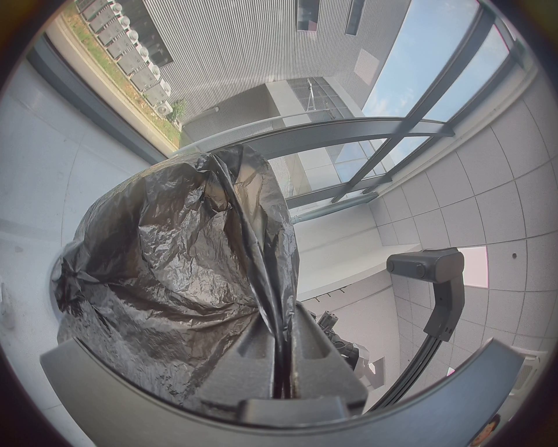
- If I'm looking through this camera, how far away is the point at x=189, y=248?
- About 123mm.
